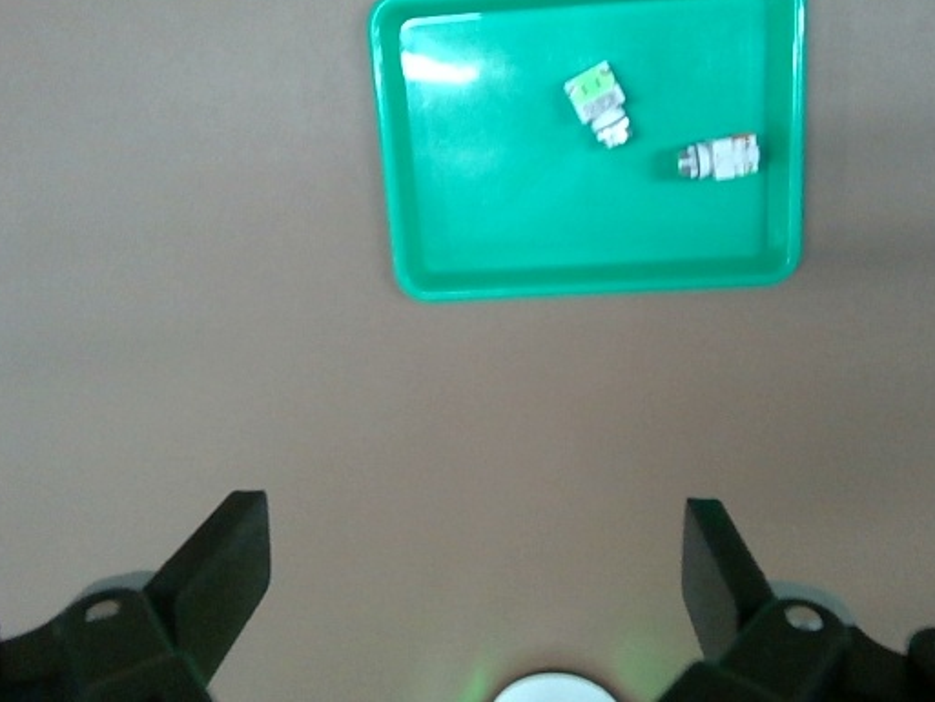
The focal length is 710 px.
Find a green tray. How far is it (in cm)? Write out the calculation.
Pixel: (509, 205)
Opposite edges: (384, 153), (802, 119)
Apparent size = sqrt((802 - 384)^2 + (153 - 119)^2) = 419 px
Physical size ≈ 33.4 cm
Depth = focal length * physical size / apparent size = 710 * 33.4 / 419 = 56.6 cm
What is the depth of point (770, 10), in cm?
55.2
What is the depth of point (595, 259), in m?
0.61
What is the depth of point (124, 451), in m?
0.68
